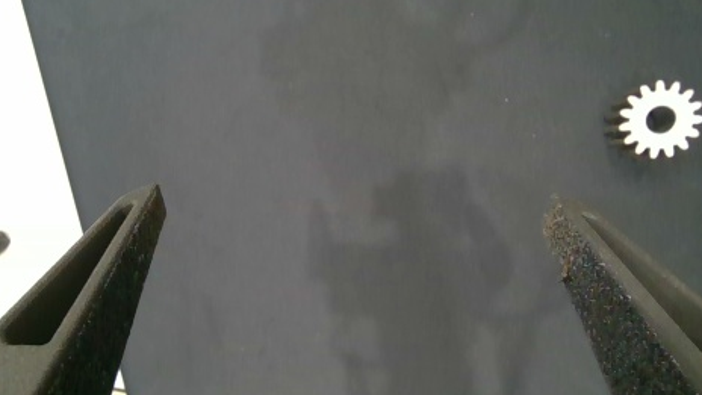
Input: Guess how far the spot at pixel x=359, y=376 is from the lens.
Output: 350 millimeters
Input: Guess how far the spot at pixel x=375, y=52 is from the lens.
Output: 330 millimeters
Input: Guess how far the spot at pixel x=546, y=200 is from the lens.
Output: 322 millimeters
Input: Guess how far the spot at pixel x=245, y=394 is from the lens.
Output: 363 millimeters
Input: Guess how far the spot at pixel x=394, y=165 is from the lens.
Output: 334 millimeters
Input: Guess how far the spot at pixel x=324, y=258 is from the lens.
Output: 346 millimeters
